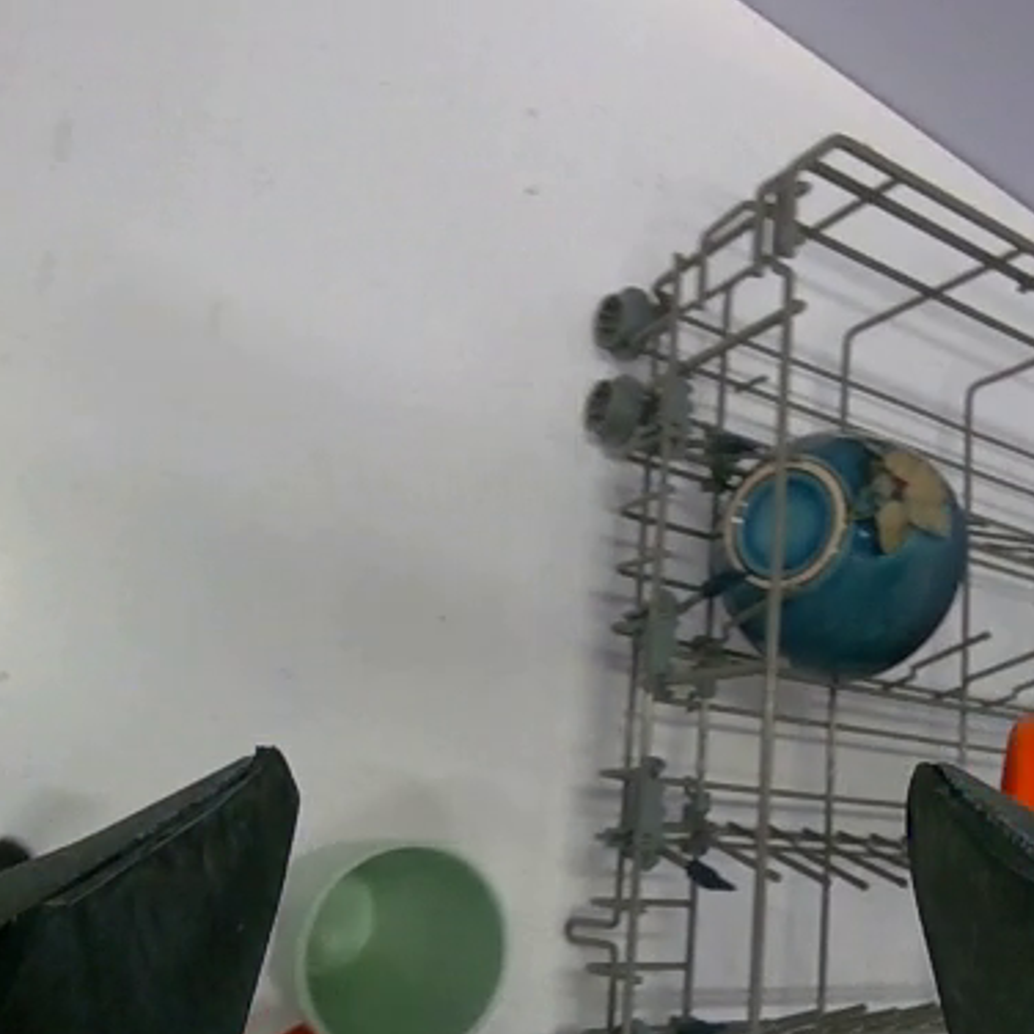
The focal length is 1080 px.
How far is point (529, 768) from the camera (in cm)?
51.8
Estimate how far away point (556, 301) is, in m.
0.550
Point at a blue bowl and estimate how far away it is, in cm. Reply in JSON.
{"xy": [873, 565], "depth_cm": 46.8}
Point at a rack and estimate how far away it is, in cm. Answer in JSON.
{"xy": [727, 983], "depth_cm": 56.8}
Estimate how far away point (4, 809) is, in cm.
39.6
